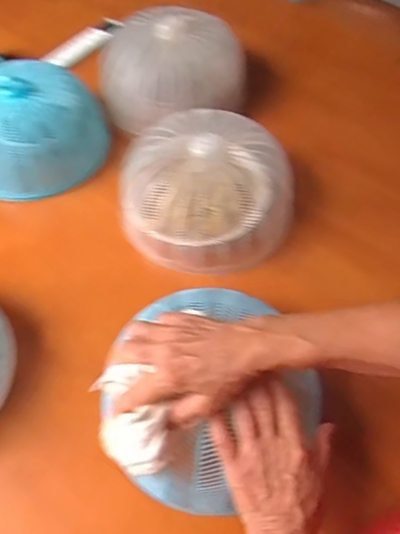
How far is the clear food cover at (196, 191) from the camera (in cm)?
61.8
